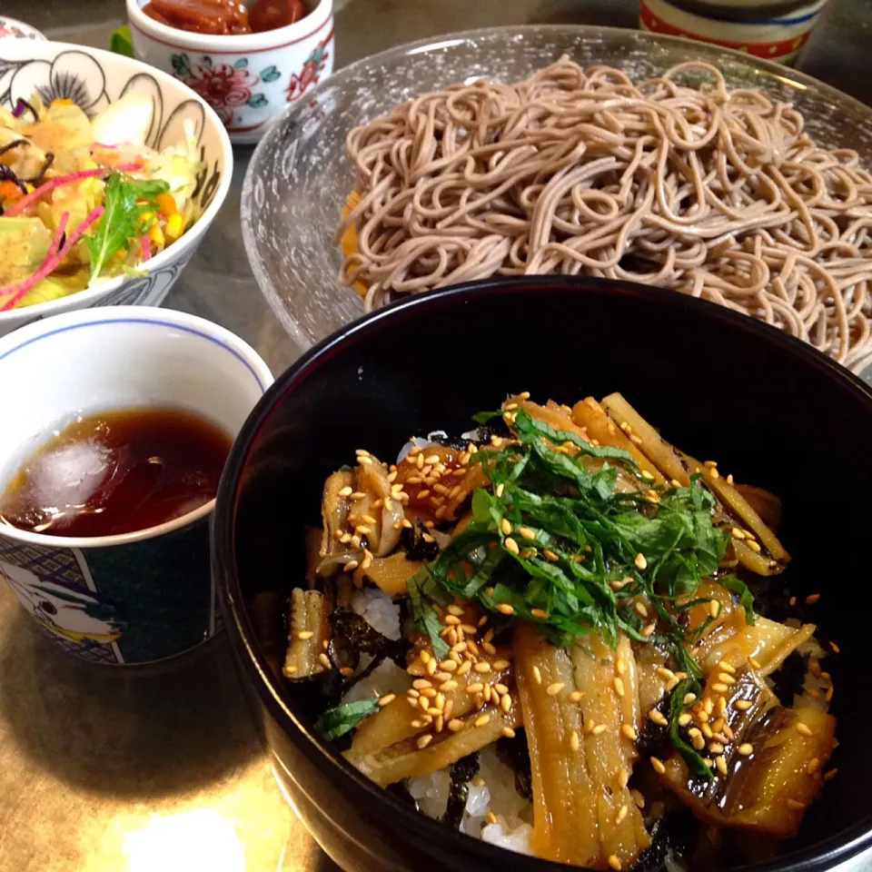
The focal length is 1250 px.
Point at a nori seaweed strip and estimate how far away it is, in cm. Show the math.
Position in the image: (351, 649)
Edges: (322, 691), (376, 629)
Apparent size = sqrt((376 - 322)**2 + (691 - 629)**2) = 82 px
Real size ~ 1.6 cm
Distance from the camera = focal length * real size / apparent size = 1250 * 1.6 / 82 = 24.4 cm
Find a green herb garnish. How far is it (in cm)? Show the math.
Position in the image: (577, 538)
Edges: (470, 524), (718, 559)
Apparent size = sqrt((718 - 470)**2 + (559 - 524)**2) = 250 px
Real size ~ 4.6 cm
Distance from the camera = focal length * real size / apparent size = 1250 * 4.6 / 250 = 23.0 cm
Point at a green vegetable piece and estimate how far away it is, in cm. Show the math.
Position in the image: (122, 218)
Edges: (88, 280), (143, 181)
Apparent size = sqrt((143 - 88)**2 + (280 - 181)**2) = 113 px
Real size ~ 3.0 cm
Distance from the camera = focal length * real size / apparent size = 1250 * 3.0 / 113 = 33.2 cm
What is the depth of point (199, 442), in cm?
28.2
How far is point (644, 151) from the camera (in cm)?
37.1
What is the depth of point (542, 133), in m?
0.373
